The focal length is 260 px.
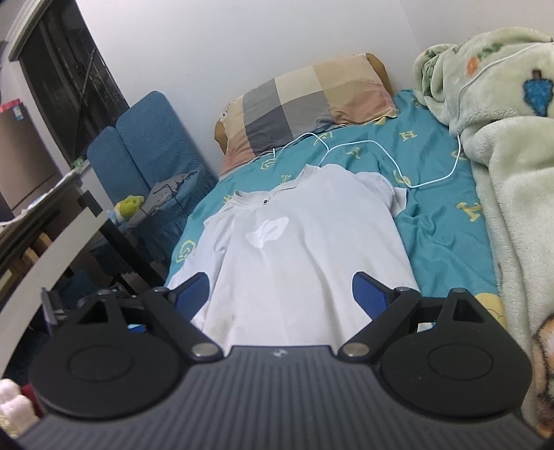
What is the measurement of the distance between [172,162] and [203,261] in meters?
1.017

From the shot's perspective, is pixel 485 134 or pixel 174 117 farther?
pixel 174 117

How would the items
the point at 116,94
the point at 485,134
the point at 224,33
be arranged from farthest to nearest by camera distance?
the point at 116,94 > the point at 224,33 > the point at 485,134

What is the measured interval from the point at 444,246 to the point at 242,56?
46.62 inches

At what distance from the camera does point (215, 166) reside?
141.7 cm

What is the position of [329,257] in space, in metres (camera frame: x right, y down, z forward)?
(0.068, 0.061, 0.352)

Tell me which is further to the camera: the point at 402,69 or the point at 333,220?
the point at 402,69

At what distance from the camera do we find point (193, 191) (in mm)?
1075

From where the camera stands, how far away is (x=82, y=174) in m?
1.466

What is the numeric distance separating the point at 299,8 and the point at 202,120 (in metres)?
0.777

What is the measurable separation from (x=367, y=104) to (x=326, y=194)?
0.536m

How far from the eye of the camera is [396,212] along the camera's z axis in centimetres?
39.7

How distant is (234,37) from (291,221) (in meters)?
1.048

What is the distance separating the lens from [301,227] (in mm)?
443

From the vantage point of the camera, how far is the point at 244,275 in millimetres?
416

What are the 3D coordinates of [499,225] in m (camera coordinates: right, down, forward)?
(0.236, 0.012, 0.203)

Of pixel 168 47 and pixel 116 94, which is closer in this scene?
pixel 168 47

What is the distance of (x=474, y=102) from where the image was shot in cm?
27.3

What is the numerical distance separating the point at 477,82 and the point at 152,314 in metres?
0.450

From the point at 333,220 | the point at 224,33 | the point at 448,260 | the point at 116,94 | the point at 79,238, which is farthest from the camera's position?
the point at 116,94

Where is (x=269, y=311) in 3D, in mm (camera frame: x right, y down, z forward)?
(-16, 131, 328)

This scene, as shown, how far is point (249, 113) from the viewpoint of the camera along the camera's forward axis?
1.012 meters

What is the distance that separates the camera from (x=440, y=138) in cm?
50.8
